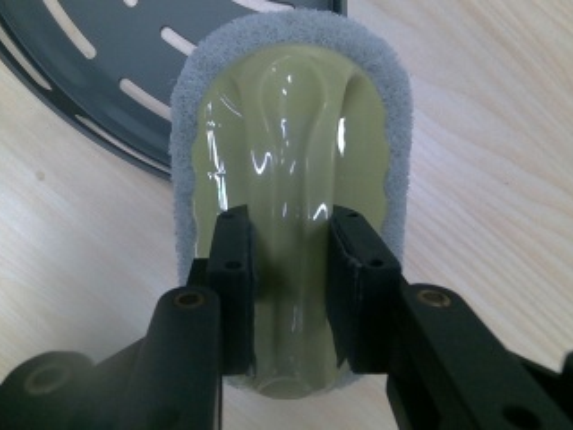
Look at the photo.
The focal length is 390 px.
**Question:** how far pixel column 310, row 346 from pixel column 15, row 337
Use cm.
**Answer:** 26.4 cm.

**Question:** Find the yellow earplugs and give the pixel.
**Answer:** This photo doesn't show any yellow earplugs.

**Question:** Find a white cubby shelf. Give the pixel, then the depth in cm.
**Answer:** I don't see the white cubby shelf anywhere in the frame.

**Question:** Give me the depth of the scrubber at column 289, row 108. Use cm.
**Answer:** 9.8 cm.

